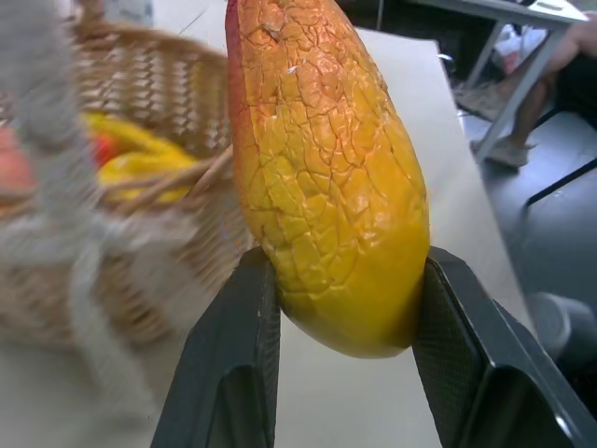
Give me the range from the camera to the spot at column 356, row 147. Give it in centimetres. Estimated at 7.5 cm.
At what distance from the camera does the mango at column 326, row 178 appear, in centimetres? I'd estimate 7.3 cm.
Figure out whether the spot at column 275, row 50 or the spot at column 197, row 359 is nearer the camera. That's the spot at column 197, row 359.
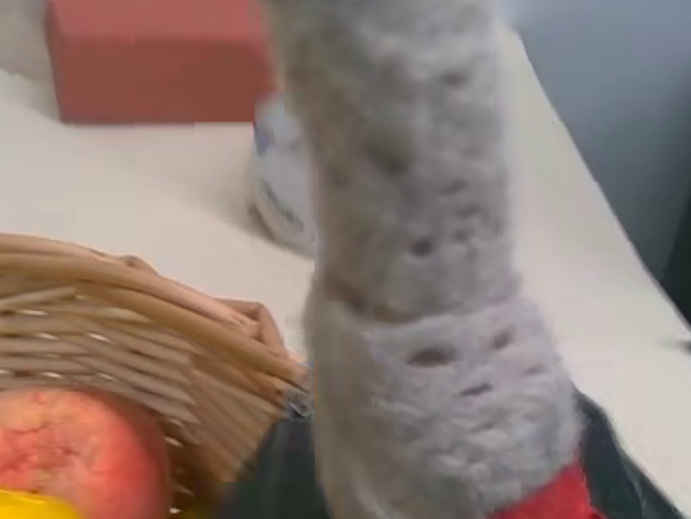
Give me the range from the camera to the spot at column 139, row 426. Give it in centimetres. Estimated at 19.2 cm.
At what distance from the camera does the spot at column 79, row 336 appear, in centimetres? I'd estimate 19.9 cm.
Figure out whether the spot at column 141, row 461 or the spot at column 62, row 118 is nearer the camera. That's the spot at column 141, row 461.
